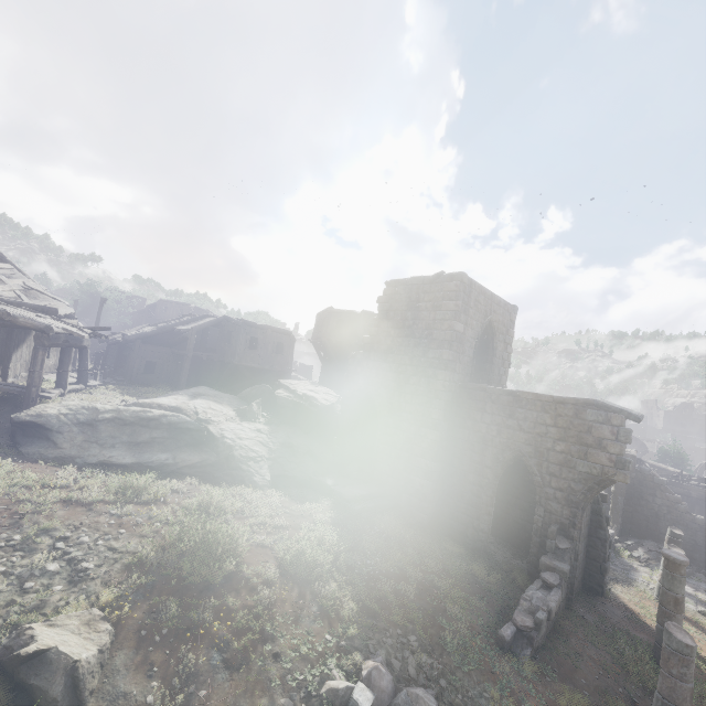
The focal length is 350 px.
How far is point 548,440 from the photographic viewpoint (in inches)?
490

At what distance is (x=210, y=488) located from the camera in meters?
12.1

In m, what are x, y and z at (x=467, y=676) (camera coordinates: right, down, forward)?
(2.43, 6.90, 7.52)

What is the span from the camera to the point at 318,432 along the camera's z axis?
1953cm

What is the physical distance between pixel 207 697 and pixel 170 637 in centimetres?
127

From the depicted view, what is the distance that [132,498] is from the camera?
10203 millimetres

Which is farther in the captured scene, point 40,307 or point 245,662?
point 40,307

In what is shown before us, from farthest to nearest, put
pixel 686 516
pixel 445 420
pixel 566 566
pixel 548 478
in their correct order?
pixel 686 516
pixel 445 420
pixel 548 478
pixel 566 566

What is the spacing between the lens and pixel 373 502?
14641mm

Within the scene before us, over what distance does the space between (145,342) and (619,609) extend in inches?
1201

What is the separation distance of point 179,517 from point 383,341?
36.3ft

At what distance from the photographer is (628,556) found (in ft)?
65.1

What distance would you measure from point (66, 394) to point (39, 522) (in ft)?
33.8

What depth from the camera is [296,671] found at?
6.40 meters

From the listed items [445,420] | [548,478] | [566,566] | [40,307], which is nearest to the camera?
[566,566]

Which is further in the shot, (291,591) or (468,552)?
(468,552)

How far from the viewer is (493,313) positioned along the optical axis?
16953mm

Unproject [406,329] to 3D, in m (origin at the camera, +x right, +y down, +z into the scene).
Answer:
(2.47, -1.10, 16.33)

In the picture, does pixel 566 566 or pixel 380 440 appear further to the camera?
pixel 380 440

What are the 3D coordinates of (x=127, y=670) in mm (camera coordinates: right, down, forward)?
(-3720, 5229, 5820)

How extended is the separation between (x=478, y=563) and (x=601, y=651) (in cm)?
360

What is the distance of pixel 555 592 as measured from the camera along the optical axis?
33.1 feet

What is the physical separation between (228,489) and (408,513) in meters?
7.30
